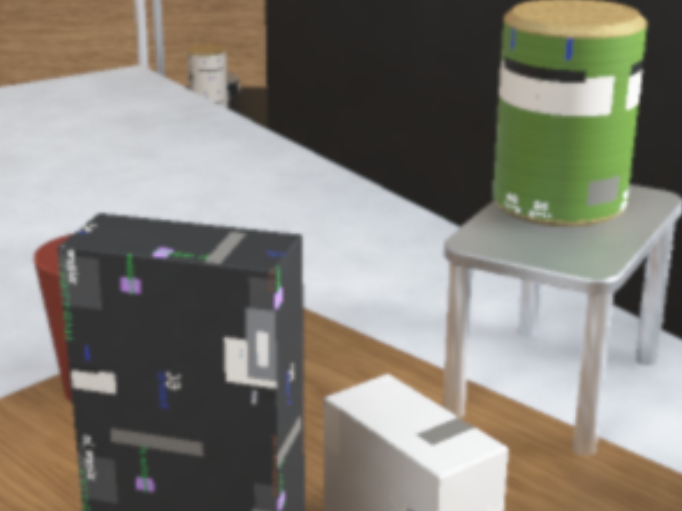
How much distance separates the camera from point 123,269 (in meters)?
0.45

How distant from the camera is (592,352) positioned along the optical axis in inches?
25.17

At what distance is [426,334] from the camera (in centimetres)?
79.5

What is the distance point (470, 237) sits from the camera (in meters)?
0.67

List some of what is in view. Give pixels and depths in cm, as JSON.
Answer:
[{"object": "can", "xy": [567, 109], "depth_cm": 65.0}, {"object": "box", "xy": [190, 433], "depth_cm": 47.0}]

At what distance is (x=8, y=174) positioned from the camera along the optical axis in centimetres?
106.6
